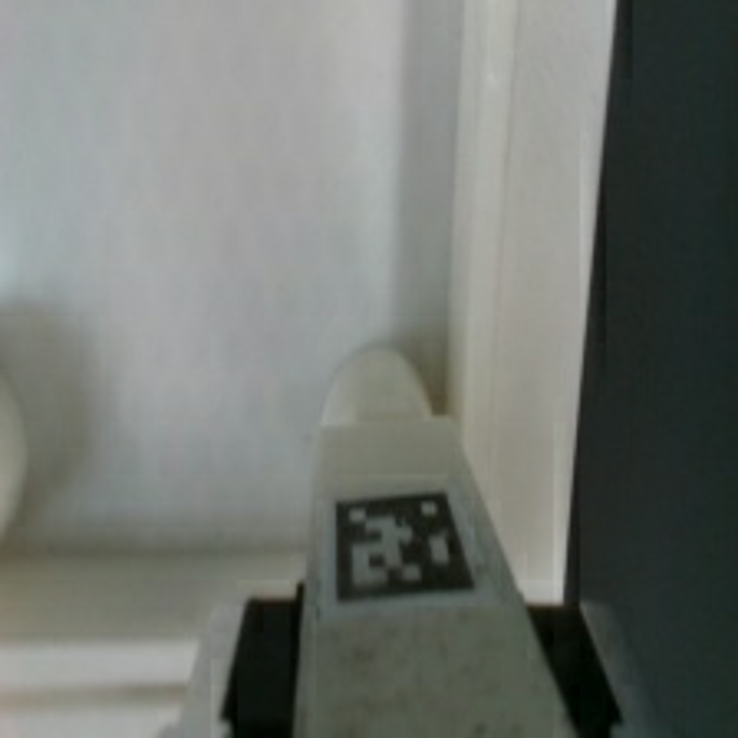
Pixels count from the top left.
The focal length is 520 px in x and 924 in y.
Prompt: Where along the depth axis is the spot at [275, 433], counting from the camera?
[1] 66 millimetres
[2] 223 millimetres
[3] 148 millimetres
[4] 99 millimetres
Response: [3]

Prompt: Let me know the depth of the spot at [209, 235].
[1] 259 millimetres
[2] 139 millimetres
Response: [2]

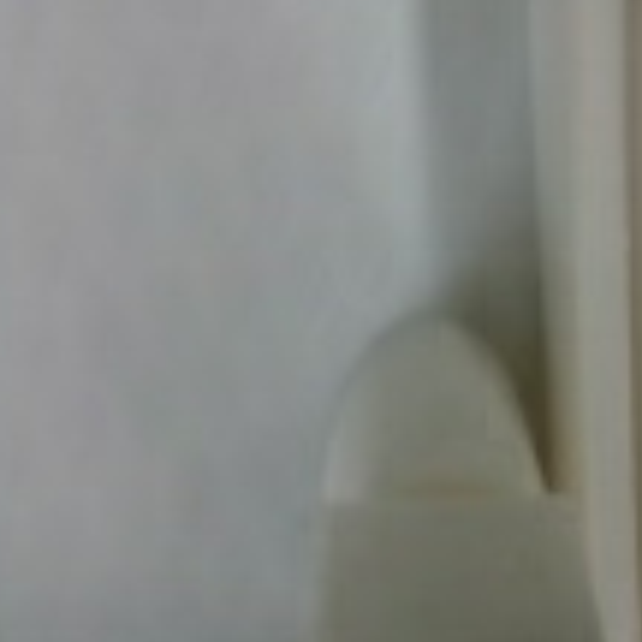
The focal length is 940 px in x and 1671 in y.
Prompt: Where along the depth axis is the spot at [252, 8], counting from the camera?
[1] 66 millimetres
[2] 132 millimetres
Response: [2]

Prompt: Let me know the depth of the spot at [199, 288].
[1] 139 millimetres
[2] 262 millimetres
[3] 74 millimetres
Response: [1]

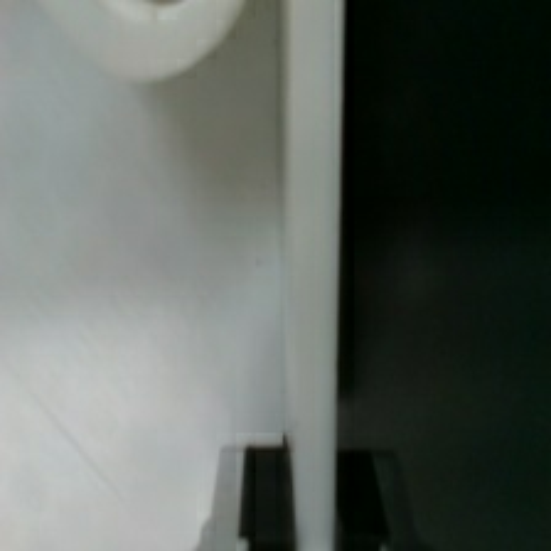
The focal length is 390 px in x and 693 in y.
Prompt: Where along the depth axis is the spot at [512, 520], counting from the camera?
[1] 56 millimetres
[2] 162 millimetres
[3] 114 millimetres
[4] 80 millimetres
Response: [3]

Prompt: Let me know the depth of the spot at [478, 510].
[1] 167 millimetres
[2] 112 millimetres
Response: [2]

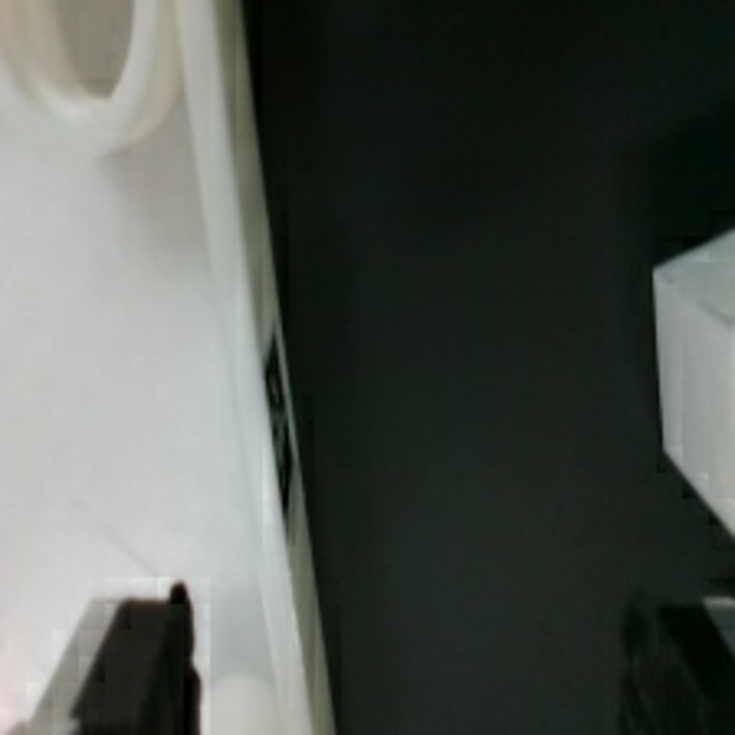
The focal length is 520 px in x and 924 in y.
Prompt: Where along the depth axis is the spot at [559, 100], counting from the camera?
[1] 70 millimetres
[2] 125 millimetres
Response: [2]

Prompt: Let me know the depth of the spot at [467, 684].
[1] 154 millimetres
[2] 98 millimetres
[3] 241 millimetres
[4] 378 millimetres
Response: [1]

